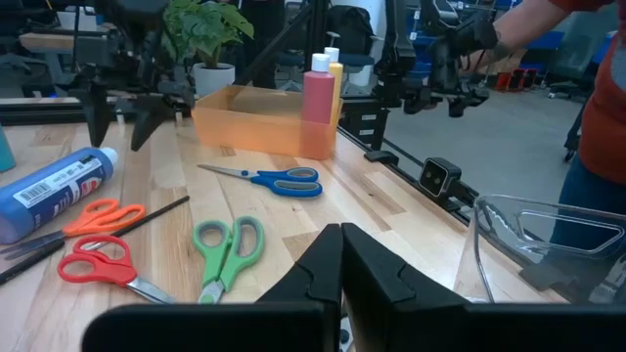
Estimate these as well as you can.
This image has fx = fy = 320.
Query: Loading items starting from the right side of the image, is the red bottle located at [318, 78] loaded before or after the light blue paint bottle located at [35, 198]?
Result: Before.
Query: To list the light blue paint bottle located at [35, 198] ahead of the red bottle located at [318, 78] when naming things across the image from one edge to the other, which edge, left or right, do you begin at?
Result: Left.
Query: If you set aside whichever of the light blue paint bottle located at [35, 198] and the red bottle located at [318, 78] is farther from the camera, is the red bottle located at [318, 78] what remains?
Result: No.
Query: Cutting a taut straight cable from the camera to each object, which object, the light blue paint bottle located at [35, 198] or the red bottle located at [318, 78], gets the longer cable?
Result: The red bottle.
